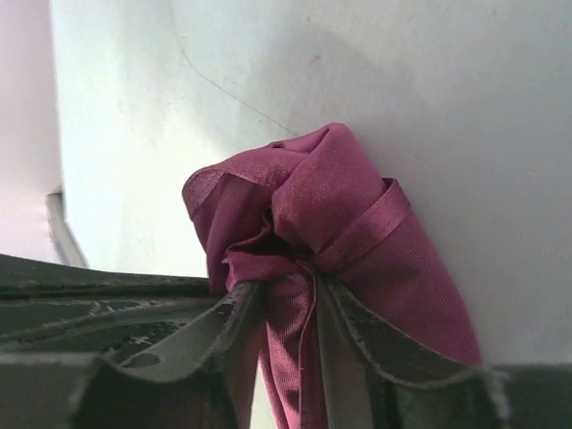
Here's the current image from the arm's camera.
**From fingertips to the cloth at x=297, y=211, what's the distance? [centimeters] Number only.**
3.6

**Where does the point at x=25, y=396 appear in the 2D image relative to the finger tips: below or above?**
below

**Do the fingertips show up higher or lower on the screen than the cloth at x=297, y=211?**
lower

